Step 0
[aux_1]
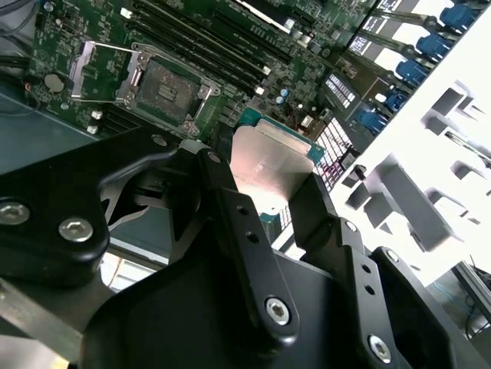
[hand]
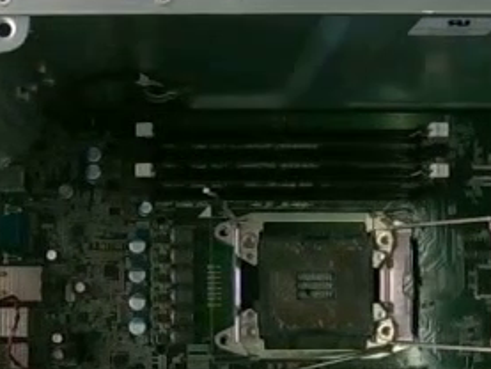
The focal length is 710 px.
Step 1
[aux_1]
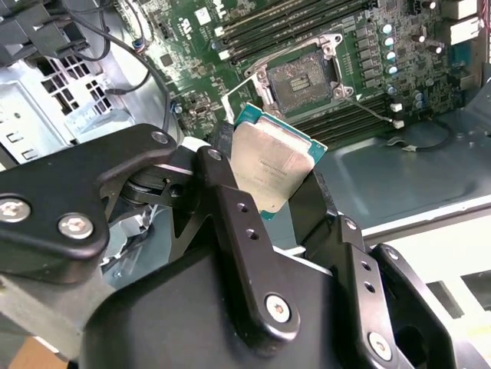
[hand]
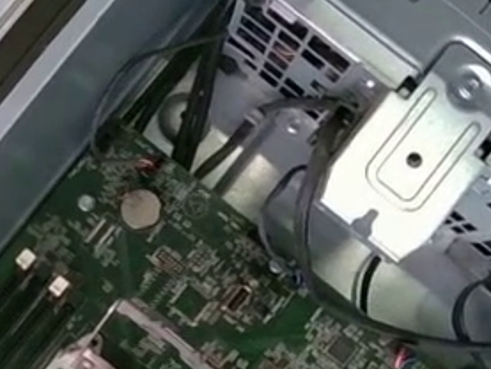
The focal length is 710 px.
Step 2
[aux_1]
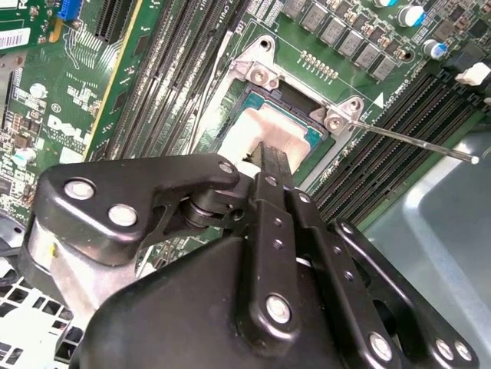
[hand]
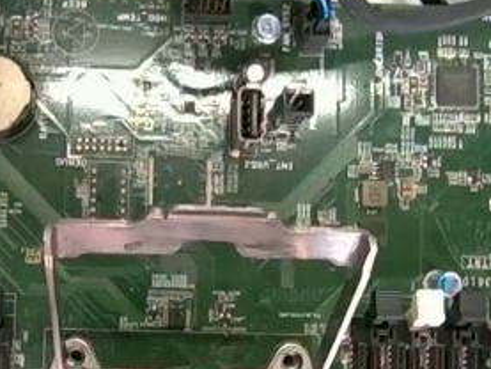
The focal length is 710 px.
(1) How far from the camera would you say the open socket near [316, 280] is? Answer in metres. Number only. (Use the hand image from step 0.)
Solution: 0.367
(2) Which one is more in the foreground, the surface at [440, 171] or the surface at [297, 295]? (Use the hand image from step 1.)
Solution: surface at [440, 171]
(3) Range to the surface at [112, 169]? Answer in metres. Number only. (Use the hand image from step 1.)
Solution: 0.354
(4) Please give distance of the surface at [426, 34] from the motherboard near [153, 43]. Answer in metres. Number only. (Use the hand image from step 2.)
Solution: 0.074
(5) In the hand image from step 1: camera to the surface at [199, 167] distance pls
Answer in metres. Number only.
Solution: 0.374
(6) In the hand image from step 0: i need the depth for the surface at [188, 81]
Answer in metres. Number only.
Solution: 0.333
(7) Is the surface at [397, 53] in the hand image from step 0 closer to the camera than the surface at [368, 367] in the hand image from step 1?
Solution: Yes
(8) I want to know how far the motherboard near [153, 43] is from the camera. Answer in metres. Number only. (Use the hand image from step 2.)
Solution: 0.191
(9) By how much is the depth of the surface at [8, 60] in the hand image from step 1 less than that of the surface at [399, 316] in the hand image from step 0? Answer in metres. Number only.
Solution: 0.158
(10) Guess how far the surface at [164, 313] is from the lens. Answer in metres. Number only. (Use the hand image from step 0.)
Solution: 0.354
